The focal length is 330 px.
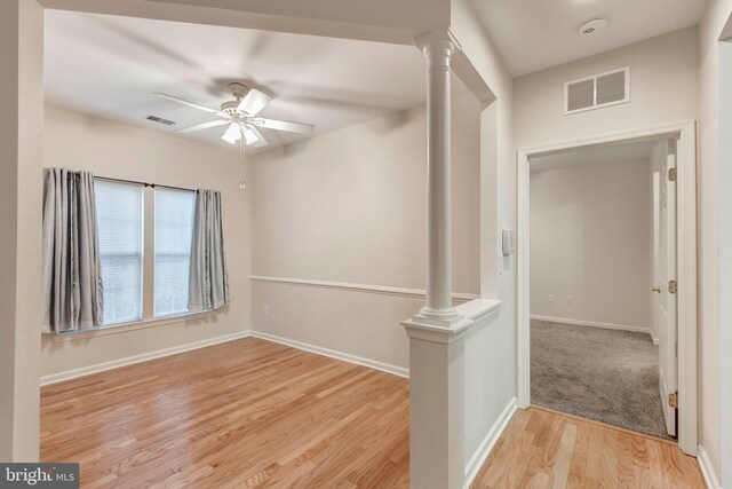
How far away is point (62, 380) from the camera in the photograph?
3.24 m

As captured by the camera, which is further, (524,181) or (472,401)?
(524,181)

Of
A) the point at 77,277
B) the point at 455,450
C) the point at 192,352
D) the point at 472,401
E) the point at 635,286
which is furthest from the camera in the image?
the point at 635,286

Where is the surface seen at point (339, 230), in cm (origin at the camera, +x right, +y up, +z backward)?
(-31, 16, -388)

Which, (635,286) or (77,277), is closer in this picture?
(77,277)

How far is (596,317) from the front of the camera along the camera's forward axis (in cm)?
532

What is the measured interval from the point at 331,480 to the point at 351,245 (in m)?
2.31

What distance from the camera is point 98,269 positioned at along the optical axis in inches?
135

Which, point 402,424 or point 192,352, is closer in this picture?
point 402,424

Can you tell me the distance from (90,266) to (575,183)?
22.2 feet

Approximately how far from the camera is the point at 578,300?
5.49 metres

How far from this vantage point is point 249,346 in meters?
4.33

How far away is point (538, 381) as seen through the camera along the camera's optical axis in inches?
123

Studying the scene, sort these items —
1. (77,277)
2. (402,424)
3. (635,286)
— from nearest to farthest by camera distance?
1. (402,424)
2. (77,277)
3. (635,286)

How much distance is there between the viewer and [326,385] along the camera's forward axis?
3123 millimetres

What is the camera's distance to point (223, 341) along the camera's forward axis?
452 centimetres

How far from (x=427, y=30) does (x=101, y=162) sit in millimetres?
3651

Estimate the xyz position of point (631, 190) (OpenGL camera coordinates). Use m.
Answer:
(4.05, 0.82, -5.04)

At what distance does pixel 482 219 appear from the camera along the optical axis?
2354mm

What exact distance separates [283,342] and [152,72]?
3.28 meters

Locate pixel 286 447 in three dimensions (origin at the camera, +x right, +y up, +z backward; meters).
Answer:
(-0.52, -1.33, -2.17)

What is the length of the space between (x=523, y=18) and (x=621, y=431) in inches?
111

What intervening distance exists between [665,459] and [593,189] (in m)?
4.44
